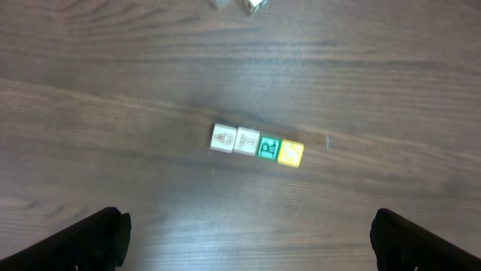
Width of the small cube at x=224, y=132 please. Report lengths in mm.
About 28 millimeters.
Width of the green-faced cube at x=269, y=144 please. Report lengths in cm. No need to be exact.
About 3 centimeters.
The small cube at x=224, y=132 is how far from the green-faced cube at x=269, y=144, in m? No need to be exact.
About 0.06 meters.
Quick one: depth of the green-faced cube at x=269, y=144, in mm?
About 319 millimeters.
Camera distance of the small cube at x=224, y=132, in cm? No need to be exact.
About 31 centimeters.
